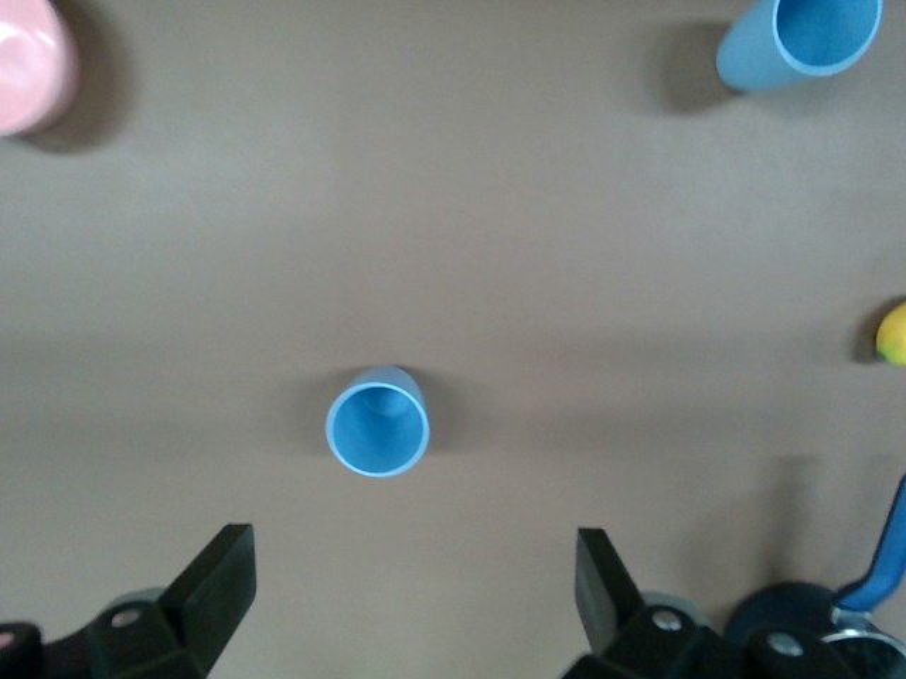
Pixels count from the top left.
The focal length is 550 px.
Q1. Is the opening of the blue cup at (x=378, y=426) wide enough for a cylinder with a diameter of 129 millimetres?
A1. No.

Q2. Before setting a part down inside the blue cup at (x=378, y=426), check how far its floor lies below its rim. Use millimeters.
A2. 102 millimetres.

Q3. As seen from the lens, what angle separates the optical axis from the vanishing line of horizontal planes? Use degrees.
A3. 78°.

